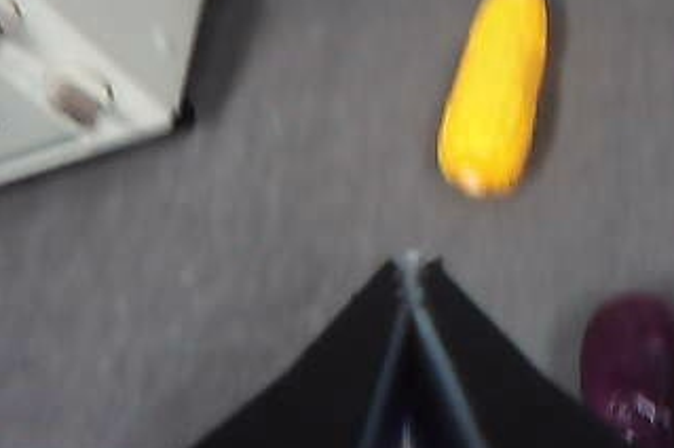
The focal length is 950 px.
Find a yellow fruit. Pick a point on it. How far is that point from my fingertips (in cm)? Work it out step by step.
Where the fingertips would meet: at (417, 281), depth ~ 13.4 cm
Yellow fruit: at (493, 100), depth ~ 46.6 cm
Ahead = object depth - fingertip depth = 46.6 - 13.4 = 33.2 cm
Right of the fingertips ~ 3.7 cm
Down from the fingertips ~ -2.5 cm
Distance = sqrt(ahead**2 + right**2 + down**2) = sqrt(33.2**2 + 3.7**2 + (-2.5)**2) = 33.5 cm
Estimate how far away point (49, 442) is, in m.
0.51
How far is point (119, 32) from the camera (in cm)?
55.5
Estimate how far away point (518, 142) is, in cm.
46.0
